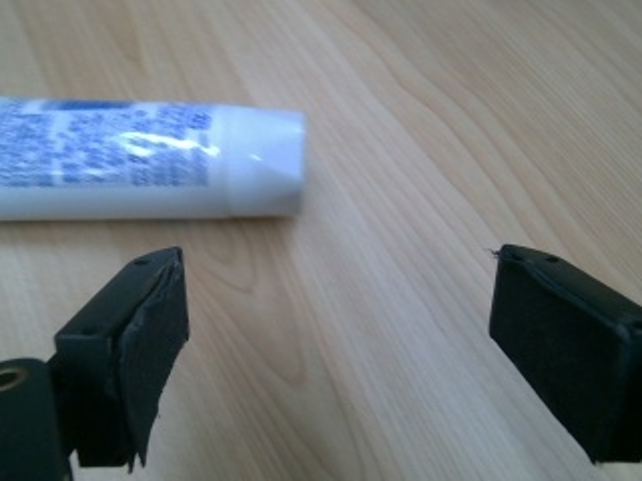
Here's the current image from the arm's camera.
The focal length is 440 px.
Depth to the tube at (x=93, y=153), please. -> approximately 5 inches
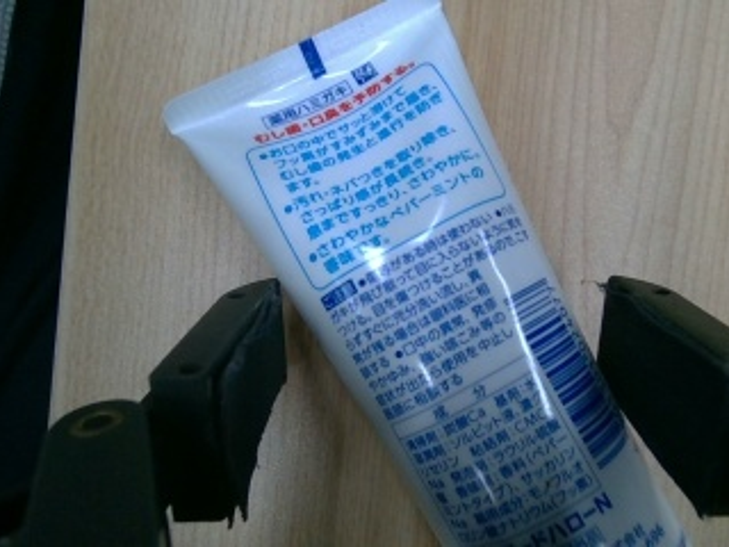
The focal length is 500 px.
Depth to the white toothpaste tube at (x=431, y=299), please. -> approximately 4 inches
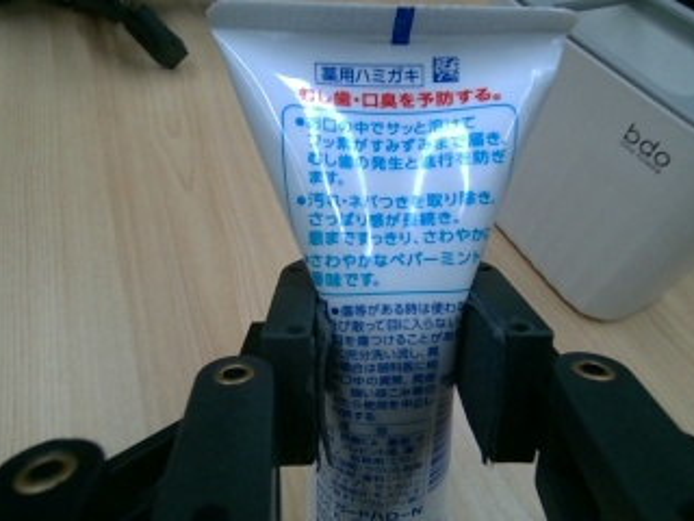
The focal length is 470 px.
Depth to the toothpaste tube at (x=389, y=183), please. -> approximately 3 inches
